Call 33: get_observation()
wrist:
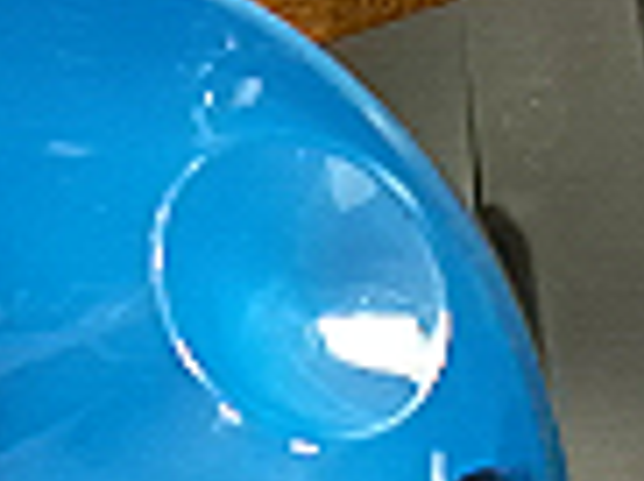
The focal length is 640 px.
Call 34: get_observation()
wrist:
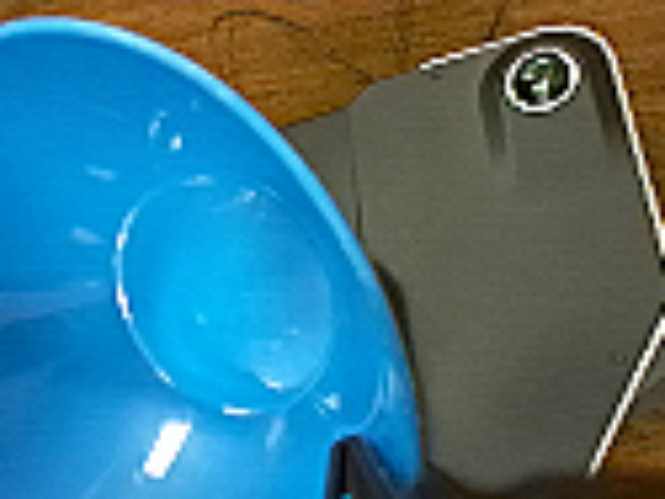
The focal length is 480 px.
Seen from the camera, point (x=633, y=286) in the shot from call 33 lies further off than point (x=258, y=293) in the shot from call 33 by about twenty-one centimetres.
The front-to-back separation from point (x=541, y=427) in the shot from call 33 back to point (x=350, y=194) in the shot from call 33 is five centimetres.
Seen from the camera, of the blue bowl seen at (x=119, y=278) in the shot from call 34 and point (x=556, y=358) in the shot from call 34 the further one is point (x=556, y=358) in the shot from call 34.
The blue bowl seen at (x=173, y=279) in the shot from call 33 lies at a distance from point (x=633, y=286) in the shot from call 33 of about thirty-one centimetres.
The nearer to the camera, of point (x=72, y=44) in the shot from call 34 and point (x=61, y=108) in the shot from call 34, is point (x=72, y=44) in the shot from call 34.
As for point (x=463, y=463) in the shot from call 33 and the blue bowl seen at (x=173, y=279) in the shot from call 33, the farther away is the blue bowl seen at (x=173, y=279) in the shot from call 33.
